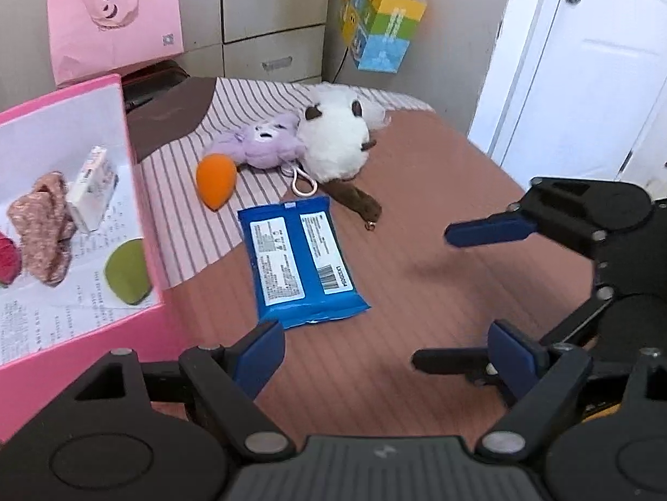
Comparing the orange egg-shaped sponge at (x=216, y=179) and the flat blue wipes packet, the physically smaller object is the orange egg-shaped sponge.
In this shot, the vertical image direction of the green rounded sponge at (x=129, y=272) with respect to the purple plush toy at (x=265, y=146) is down.
For the white fluffy plush toy at (x=335, y=141) to get to the orange egg-shaped sponge at (x=216, y=179), it must be dragged across the image to the left.
